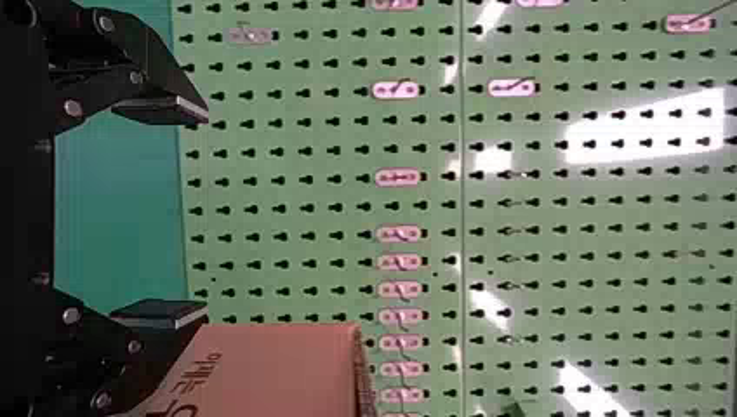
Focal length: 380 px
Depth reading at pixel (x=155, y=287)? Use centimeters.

66.7

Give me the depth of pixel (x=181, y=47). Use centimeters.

63.2

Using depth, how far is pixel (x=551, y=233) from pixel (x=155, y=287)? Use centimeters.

71.0

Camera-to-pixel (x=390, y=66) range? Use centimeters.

62.9

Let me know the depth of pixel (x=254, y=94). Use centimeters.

63.6

